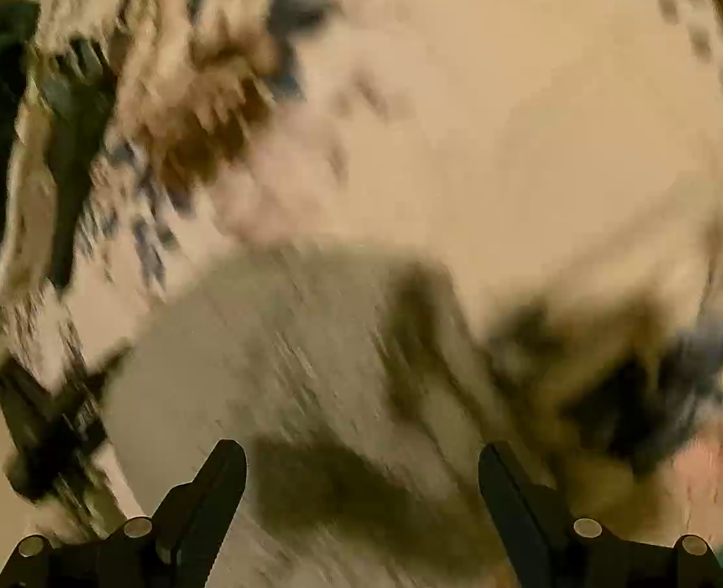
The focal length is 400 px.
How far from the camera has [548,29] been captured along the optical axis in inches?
5.07

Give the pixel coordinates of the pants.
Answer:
[299,420]

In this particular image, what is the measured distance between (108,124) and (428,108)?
13.26 inches

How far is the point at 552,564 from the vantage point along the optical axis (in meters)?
0.06

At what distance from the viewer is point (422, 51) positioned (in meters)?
0.16

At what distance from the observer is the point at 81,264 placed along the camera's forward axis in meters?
0.40

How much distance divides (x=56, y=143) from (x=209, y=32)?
0.24 metres

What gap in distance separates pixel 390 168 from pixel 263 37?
0.408 feet

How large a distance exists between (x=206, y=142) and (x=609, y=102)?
0.23 meters

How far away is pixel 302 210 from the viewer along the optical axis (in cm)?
20.9

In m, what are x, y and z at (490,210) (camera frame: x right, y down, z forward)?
(0.053, -0.035, 0.159)

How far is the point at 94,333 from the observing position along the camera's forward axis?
1.295 ft

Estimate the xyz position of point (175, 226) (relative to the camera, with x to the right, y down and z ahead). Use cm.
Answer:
(-13.6, -5.2, 27.1)

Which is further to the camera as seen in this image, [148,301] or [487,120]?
[148,301]

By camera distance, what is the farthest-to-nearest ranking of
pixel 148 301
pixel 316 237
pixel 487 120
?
pixel 148 301 → pixel 316 237 → pixel 487 120

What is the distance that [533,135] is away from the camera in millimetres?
143

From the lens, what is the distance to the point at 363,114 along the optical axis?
18.1cm

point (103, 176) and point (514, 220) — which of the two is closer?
point (514, 220)
